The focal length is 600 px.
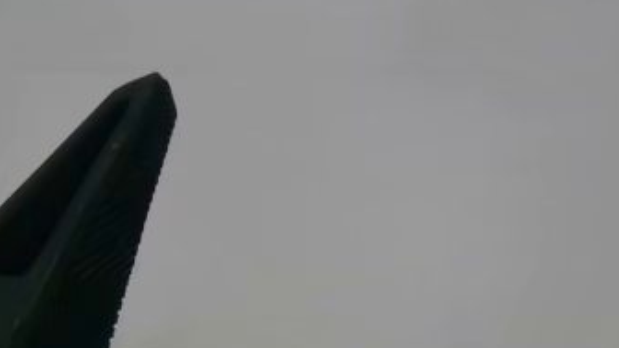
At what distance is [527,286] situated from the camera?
0.827 feet

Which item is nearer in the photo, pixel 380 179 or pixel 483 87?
pixel 380 179

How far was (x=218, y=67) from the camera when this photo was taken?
35.0 cm

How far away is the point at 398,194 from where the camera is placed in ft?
0.937

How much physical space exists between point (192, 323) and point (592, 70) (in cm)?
27.5

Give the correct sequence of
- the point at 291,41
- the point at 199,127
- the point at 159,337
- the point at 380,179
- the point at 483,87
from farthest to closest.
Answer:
the point at 291,41 > the point at 483,87 > the point at 199,127 > the point at 380,179 > the point at 159,337

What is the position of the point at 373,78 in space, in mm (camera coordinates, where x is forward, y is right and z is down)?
(345, 38, -56)

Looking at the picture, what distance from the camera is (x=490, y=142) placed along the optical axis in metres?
0.310

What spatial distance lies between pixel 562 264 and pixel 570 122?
0.320 ft

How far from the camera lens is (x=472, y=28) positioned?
382 millimetres

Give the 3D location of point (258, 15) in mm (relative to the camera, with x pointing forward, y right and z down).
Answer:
(388, -33, -104)

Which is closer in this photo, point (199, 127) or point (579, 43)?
point (199, 127)

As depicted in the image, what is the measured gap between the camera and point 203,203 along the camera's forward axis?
28.1 centimetres

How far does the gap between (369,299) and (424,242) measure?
0.038 metres

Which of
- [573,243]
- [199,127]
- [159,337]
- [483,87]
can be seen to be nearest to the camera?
[159,337]

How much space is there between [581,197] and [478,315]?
0.089 metres

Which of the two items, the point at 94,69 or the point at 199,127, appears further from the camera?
the point at 94,69

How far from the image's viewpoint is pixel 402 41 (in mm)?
370

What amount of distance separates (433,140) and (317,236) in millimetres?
87

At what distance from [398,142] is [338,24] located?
11.3cm

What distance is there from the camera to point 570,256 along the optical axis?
0.261 meters

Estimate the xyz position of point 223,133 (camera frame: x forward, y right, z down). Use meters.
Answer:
(0.312, -0.043, -0.021)

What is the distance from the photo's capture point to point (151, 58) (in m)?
0.356
